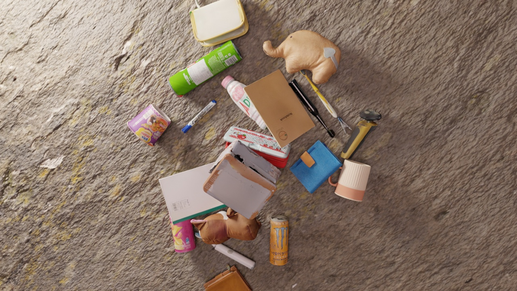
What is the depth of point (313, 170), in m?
1.097
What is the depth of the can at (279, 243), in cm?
116.5
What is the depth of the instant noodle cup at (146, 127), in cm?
117.2
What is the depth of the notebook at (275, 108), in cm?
110.6
